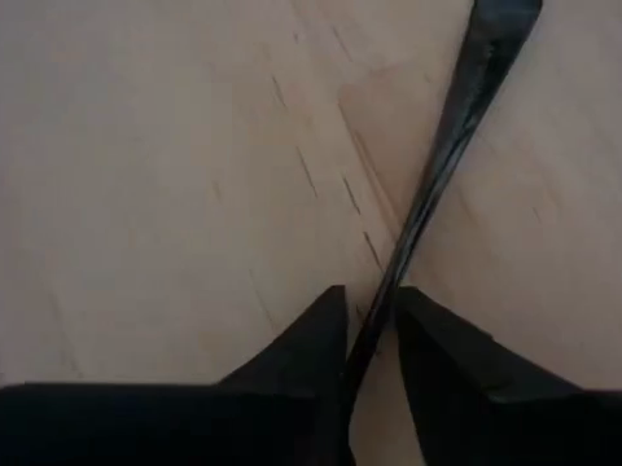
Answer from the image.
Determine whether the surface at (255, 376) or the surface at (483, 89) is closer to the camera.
The surface at (255, 376).

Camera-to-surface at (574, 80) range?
0.099 metres.

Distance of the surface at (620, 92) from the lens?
0.098 metres.

